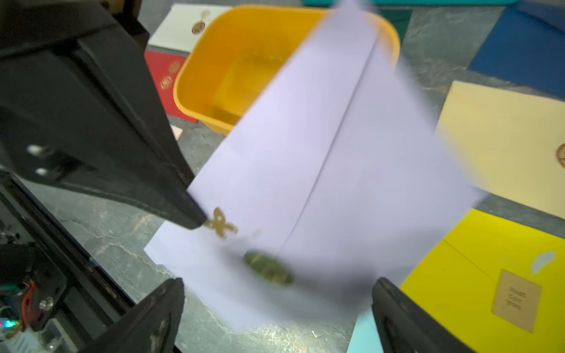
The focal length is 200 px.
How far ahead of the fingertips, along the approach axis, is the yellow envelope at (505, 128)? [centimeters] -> 14 cm.
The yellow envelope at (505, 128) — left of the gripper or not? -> No.
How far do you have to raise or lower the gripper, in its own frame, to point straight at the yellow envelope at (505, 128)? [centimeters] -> Up 4 cm.
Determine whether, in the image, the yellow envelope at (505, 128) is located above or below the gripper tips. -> Above.
